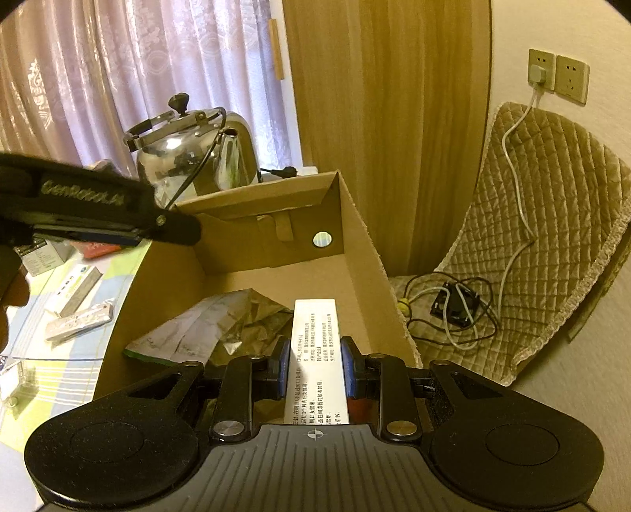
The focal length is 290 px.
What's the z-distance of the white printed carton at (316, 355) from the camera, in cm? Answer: Approximately 12.1 cm.
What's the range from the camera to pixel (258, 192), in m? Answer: 0.332 m from the camera.
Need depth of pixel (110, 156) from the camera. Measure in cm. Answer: Approximately 119.1 cm.
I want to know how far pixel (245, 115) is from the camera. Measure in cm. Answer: 127.2 cm, roughly.
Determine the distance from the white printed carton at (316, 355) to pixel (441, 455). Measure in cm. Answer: approx 7.9 cm
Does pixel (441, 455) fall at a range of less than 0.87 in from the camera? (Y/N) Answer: N.
